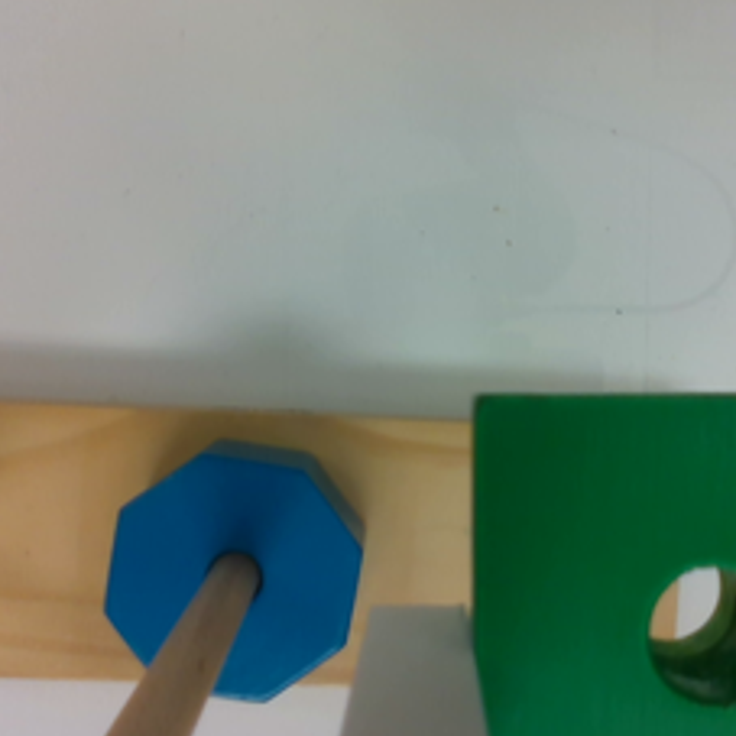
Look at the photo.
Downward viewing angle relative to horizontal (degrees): 87
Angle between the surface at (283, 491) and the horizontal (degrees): 5
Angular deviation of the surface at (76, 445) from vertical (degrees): 89
